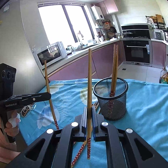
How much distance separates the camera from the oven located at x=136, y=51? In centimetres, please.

It's about 170.5 centimetres away.

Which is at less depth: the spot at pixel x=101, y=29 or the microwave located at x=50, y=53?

The microwave located at x=50, y=53 is closer to the camera.

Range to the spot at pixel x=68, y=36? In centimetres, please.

Estimated at 156.2 centimetres.

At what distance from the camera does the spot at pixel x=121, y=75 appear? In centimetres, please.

Somewhere near 171.7 centimetres.

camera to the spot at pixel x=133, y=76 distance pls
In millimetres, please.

1539 millimetres.

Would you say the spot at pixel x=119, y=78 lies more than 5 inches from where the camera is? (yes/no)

yes

